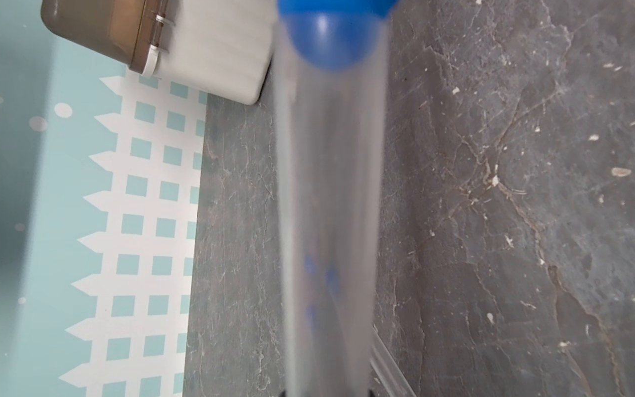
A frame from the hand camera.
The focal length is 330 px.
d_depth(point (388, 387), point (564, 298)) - 6.7cm
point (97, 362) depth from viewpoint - 49.0cm
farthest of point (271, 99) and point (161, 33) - point (271, 99)
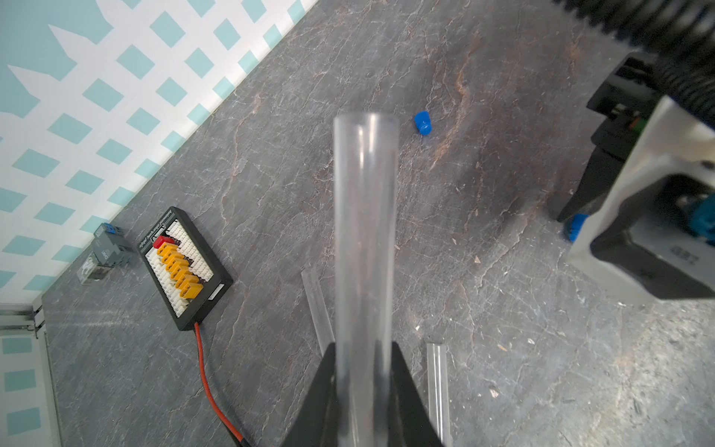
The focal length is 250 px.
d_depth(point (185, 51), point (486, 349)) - 17.2cm
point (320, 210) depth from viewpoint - 28.4cm
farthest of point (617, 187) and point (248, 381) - point (248, 381)
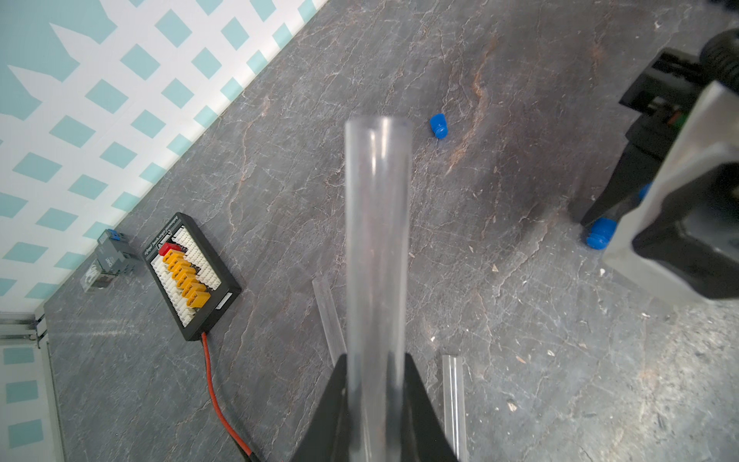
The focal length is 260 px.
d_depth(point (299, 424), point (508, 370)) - 3.1cm
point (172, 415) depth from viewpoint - 26.3cm
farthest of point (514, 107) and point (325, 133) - point (325, 133)
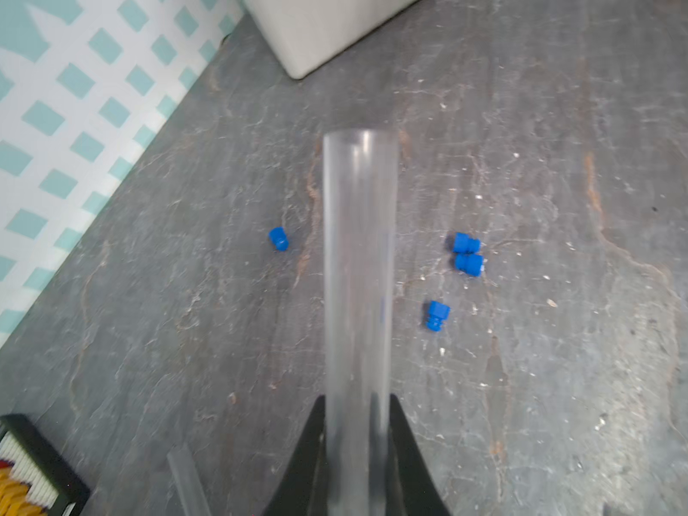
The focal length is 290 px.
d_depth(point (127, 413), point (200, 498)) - 4.9cm
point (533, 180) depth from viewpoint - 24.8cm
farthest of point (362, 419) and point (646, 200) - point (646, 200)
